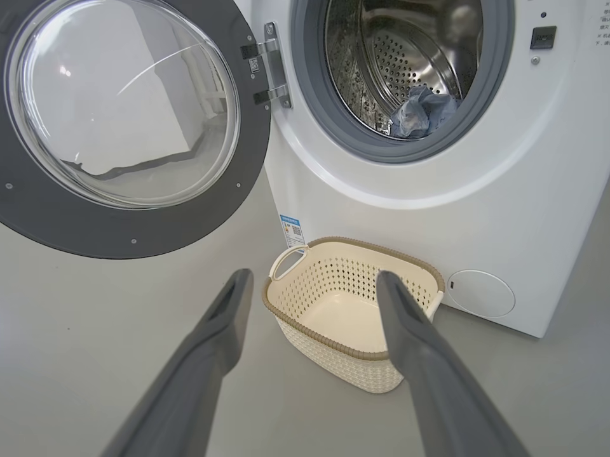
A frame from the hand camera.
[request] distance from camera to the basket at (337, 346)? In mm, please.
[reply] 406 millimetres
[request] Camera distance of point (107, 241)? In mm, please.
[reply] 452 millimetres
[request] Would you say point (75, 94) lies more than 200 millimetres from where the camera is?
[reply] Yes
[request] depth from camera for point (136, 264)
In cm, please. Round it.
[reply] 92 centimetres
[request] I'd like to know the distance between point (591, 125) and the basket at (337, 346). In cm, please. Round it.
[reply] 37 centimetres
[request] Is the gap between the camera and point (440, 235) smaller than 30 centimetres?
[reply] No
